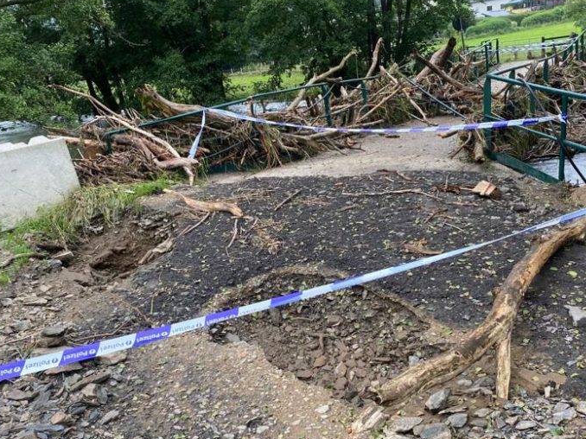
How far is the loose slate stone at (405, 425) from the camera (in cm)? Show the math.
Edges: (388, 424), (419, 424)
Real size ≈ 17.6 cm
Size in the image = 419 - 388 = 31 px
Focal length ≈ 550 px
Depth = focal length * real size / size in the image = 550 * 17.6 / 31 = 312.3 cm
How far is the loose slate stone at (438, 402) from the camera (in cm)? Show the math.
Edges: (424, 408), (449, 394)
Real size ≈ 16.9 cm
Size in the image = sqrt((449 - 424)^2 + (408 - 394)^2) = 29 px
Depth = focal length * real size / size in the image = 550 * 16.9 / 29 = 320.5 cm
